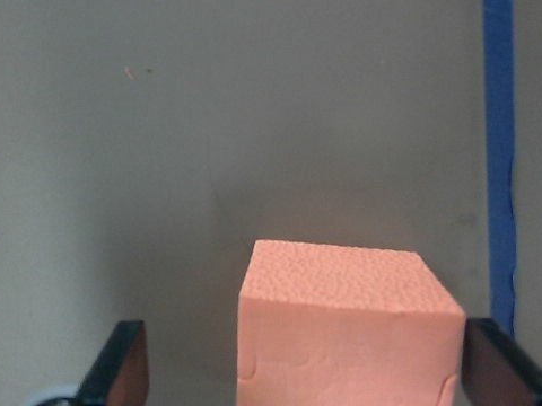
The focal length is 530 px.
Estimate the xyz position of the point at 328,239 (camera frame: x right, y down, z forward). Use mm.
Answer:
(21, 14, 199)

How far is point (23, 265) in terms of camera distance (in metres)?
0.208

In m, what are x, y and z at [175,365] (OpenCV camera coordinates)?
(-0.038, 0.066, 0.212)

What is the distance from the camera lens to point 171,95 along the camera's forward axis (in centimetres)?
19.3

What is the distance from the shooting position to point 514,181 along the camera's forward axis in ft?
0.629

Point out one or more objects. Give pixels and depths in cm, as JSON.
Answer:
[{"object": "block", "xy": [347, 377], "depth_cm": 14.1}]

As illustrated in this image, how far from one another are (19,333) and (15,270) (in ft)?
0.088

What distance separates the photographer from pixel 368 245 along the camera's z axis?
0.199m

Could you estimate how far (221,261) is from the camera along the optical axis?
0.666ft

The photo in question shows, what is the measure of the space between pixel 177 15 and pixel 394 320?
0.128 metres

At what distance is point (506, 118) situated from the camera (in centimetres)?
18.8

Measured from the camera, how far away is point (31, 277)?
8.20 inches

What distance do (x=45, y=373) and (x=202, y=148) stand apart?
11.5 cm

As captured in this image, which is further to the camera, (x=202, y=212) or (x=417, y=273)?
(x=202, y=212)

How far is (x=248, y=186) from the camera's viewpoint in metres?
0.197

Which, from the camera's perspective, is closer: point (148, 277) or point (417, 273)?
point (417, 273)

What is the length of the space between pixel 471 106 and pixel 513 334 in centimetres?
8.8

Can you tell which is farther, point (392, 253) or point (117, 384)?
point (392, 253)
